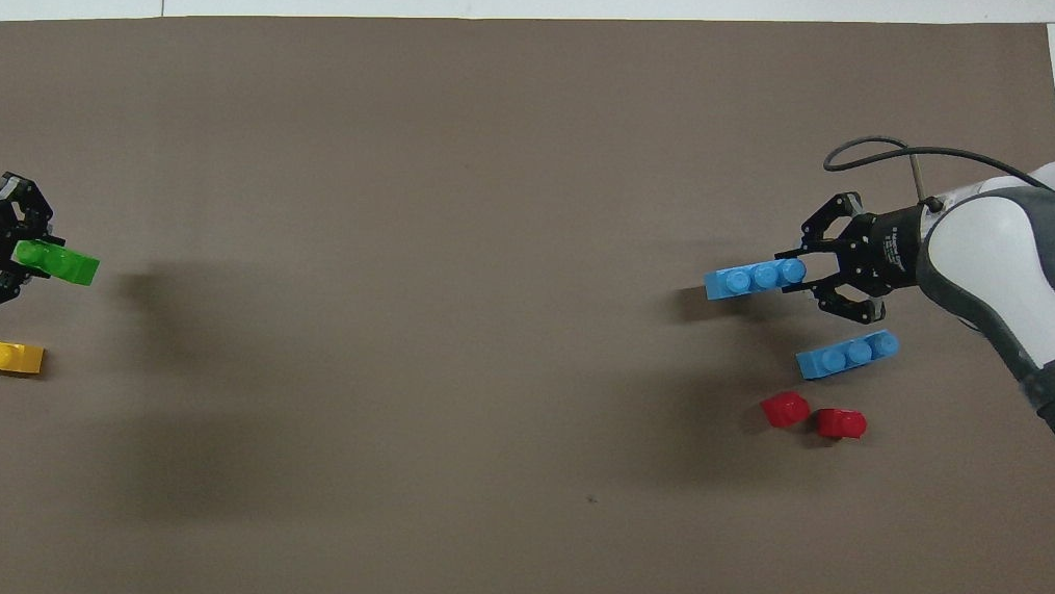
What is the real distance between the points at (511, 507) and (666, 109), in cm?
52.4
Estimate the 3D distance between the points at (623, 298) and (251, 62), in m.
0.547
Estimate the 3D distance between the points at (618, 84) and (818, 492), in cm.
54.6
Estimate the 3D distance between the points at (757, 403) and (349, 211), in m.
0.542
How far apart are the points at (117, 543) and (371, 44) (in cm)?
66.9
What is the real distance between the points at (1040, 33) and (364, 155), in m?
0.860
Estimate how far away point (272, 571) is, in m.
0.820
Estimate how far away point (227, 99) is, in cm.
88.9
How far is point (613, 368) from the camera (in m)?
0.852
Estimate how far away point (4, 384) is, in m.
0.846
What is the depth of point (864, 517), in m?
0.833
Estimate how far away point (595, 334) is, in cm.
85.2
